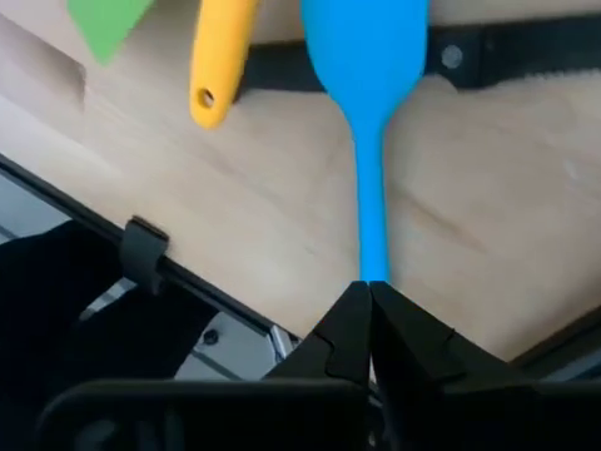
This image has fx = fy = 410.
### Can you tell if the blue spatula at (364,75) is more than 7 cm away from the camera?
Yes.

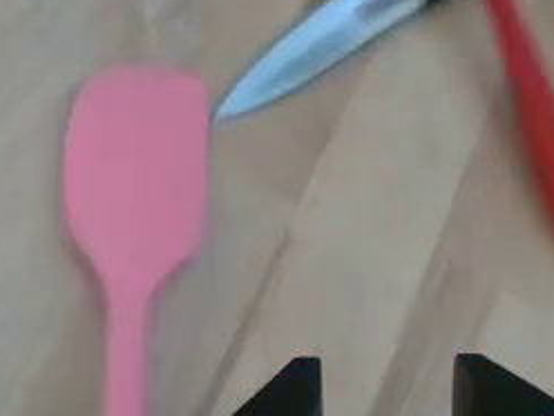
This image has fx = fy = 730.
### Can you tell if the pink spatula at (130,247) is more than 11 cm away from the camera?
Yes.

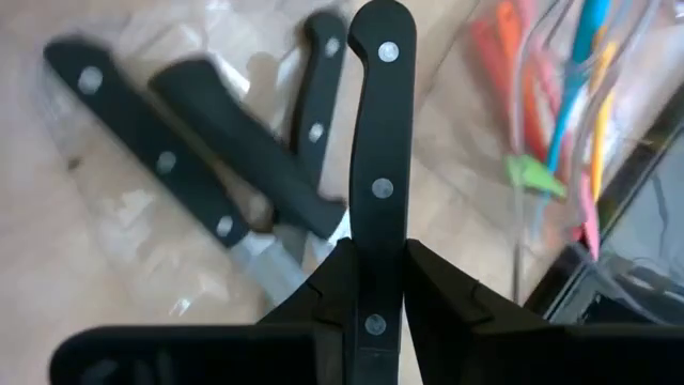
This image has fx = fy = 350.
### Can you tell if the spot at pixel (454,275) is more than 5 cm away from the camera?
Yes.

